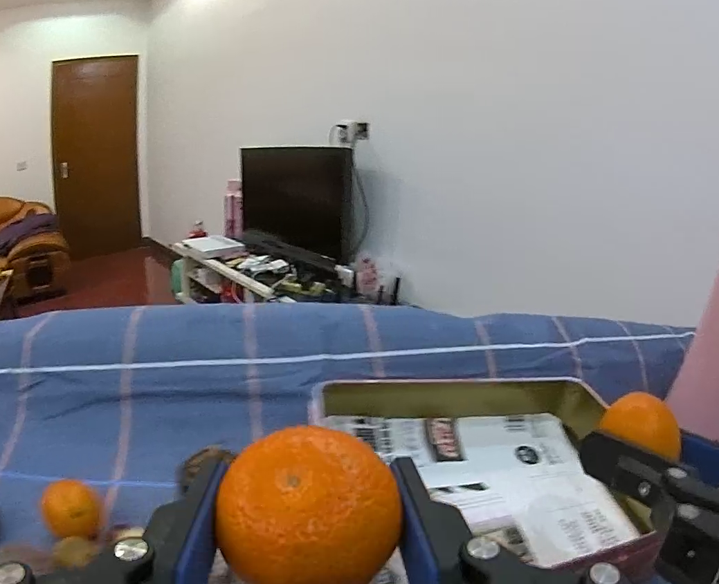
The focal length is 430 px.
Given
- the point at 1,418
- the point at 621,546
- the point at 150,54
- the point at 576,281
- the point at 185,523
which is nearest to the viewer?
the point at 185,523

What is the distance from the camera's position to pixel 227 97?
7.925 feet

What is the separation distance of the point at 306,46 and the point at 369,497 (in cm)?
212.5

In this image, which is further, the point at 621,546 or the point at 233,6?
the point at 233,6

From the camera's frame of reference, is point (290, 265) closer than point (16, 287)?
Yes

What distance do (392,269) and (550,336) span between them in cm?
129.9

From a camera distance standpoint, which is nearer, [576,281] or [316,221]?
[576,281]

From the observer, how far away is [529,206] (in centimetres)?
118.7

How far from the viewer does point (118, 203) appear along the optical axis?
3.749 metres

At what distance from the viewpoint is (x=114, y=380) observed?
25.8 centimetres

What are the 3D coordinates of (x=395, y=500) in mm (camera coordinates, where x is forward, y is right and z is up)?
(92, 10, -49)

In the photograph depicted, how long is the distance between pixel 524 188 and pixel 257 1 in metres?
1.940

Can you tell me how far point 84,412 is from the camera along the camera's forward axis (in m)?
0.244

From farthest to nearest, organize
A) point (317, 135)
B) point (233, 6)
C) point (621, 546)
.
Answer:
1. point (233, 6)
2. point (317, 135)
3. point (621, 546)

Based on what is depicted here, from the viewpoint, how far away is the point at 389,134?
1.543 meters

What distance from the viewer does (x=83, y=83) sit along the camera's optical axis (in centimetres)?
314.0

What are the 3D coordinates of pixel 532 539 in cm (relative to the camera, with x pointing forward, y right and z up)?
(19.6, 10.3, -13.4)

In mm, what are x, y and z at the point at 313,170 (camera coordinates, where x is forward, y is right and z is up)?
(1655, -175, 493)

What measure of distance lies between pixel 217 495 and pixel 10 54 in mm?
4650

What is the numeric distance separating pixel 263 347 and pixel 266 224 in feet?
5.759

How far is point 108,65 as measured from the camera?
3.263m

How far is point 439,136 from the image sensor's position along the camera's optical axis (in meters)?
1.384

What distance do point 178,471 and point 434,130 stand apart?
1.410 metres
